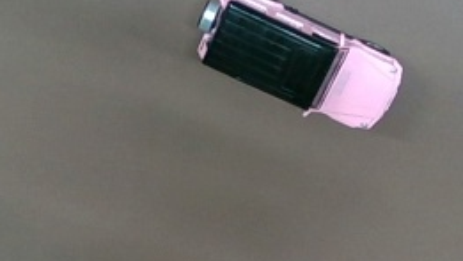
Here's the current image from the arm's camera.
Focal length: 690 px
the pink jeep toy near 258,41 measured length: 12.7 cm
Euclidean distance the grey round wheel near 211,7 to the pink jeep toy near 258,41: 3.8 cm
